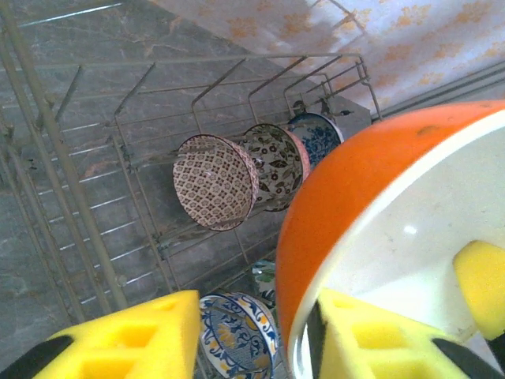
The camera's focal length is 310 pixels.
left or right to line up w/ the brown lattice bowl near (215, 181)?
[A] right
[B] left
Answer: [B]
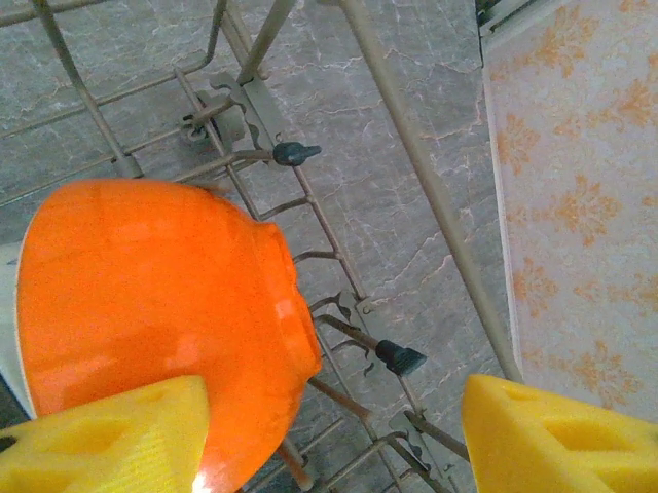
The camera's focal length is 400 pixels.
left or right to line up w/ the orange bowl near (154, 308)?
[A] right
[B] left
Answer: [B]
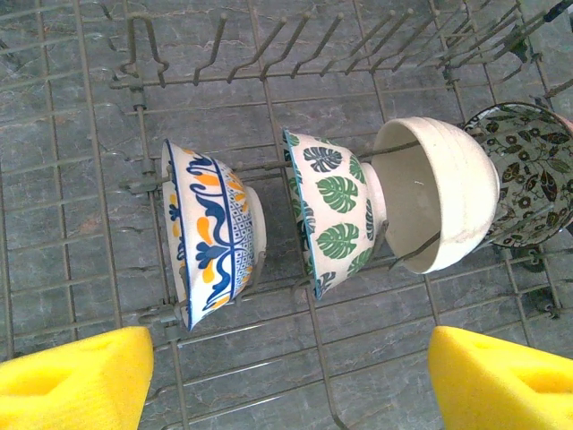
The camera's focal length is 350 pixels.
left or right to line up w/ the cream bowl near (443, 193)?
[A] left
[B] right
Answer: [B]
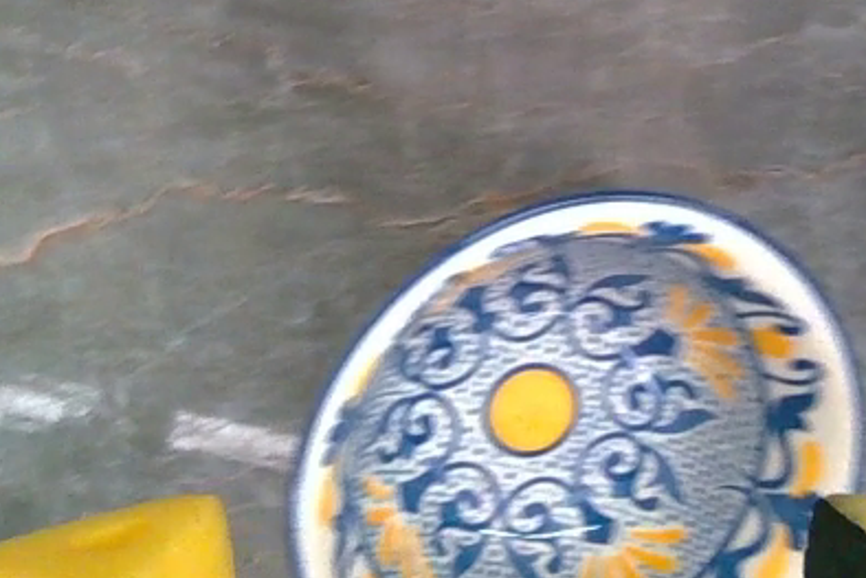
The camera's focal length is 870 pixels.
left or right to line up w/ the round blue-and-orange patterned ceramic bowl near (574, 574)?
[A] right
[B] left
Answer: [A]
